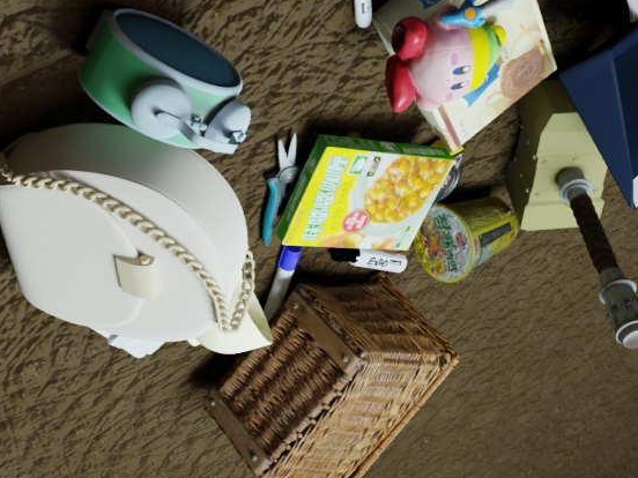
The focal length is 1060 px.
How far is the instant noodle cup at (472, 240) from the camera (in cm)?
131.4
